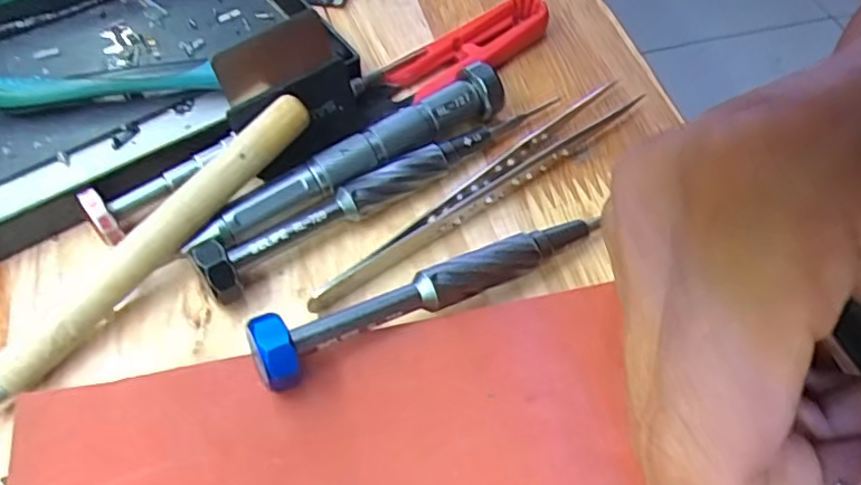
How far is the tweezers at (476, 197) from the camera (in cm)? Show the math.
Edge pixels: (310, 300), (613, 85)
Physical span across the view ≈ 11.3 cm
Apparent span = √((613 - 310)² + (300 - 85)²) = 372 px
Focal length ≈ 650 px
Depth = focal length × physical span / apparent span = 650 × 11.3 / 372 = 19.7 cm
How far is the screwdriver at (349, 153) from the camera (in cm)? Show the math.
Edge pixels: (185, 253), (496, 72)
Physical span across the view ≈ 10.8 cm
Apparent span = √((496 - 185)² + (253 - 72)²) = 360 px
Depth = focal length × physical span / apparent span = 650 × 10.8 / 360 = 19.5 cm
